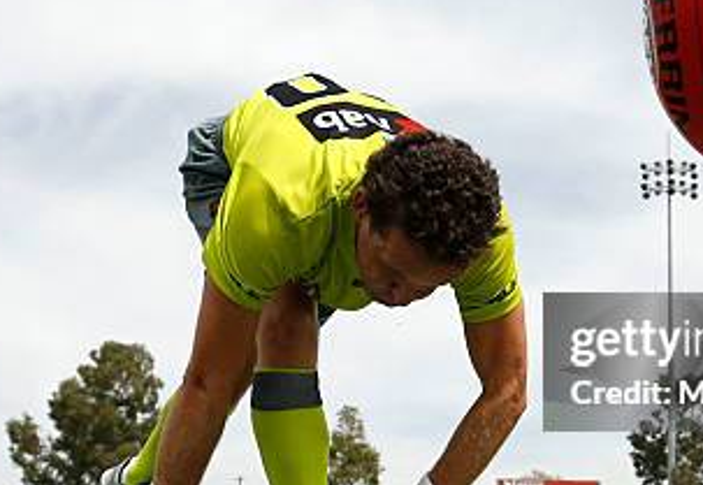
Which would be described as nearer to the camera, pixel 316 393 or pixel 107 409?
pixel 316 393

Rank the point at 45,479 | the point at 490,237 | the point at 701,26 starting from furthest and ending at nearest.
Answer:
the point at 45,479 > the point at 701,26 > the point at 490,237

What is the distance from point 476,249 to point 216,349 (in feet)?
3.28

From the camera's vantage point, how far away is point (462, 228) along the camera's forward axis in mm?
3159

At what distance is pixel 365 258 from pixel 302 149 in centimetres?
38

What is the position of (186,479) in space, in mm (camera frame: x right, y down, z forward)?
(-530, 763, 4246)

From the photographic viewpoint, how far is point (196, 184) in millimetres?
4603

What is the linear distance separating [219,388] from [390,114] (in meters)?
1.00

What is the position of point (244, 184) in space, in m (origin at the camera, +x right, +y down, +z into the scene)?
(-0.28, -0.15, 3.44)

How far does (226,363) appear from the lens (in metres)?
3.91

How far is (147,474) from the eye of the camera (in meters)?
4.84

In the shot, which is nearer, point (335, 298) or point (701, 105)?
point (335, 298)

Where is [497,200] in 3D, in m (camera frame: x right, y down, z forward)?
(0.37, -0.11, 3.27)

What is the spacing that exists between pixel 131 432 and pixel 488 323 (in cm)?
5475

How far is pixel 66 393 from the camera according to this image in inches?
2251

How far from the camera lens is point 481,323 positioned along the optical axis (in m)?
4.09

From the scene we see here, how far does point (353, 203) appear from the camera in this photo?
134 inches

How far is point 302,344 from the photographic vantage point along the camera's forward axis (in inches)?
162

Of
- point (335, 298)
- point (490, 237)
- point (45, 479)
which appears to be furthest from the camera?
point (45, 479)

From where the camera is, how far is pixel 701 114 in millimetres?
5661

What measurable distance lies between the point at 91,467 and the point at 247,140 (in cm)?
5497

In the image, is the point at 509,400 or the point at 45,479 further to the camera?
the point at 45,479

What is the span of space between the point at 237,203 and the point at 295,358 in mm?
825
